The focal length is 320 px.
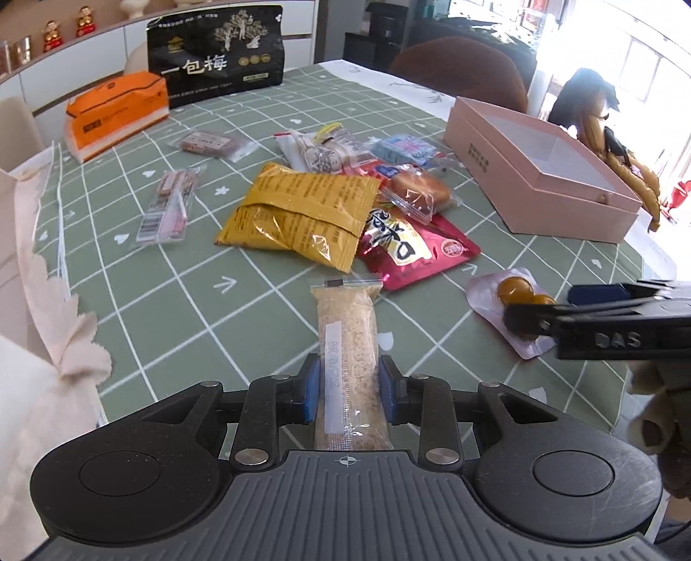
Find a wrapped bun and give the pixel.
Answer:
(421, 188)

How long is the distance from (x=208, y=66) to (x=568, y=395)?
2.018 feet

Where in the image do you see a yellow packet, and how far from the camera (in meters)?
[298,212], 0.212 meters

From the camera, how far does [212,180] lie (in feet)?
0.91

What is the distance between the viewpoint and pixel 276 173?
9.25 inches

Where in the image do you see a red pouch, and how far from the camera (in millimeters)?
(415,250), 219 millimeters

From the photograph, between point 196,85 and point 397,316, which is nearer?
point 397,316

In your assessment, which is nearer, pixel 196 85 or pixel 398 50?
pixel 196 85

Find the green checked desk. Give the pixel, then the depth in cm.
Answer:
(181,302), 19.0 cm

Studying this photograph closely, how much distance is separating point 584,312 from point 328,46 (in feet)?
11.07

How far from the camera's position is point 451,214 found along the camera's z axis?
0.918ft

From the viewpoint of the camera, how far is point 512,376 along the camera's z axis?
7.02 inches

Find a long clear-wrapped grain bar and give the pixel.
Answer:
(348,345)

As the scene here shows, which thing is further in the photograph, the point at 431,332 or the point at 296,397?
the point at 431,332

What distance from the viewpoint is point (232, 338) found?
17.9 cm

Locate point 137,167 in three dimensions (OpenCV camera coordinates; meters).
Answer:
(-0.232, -0.132, 0.289)

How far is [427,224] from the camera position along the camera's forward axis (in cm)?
24.1

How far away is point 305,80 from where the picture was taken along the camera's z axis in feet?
1.73

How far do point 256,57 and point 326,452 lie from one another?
0.59 m

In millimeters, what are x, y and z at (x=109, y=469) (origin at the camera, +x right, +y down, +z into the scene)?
(-49, 38, 45)

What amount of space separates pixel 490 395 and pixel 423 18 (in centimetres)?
252.3

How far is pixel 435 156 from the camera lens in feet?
1.07
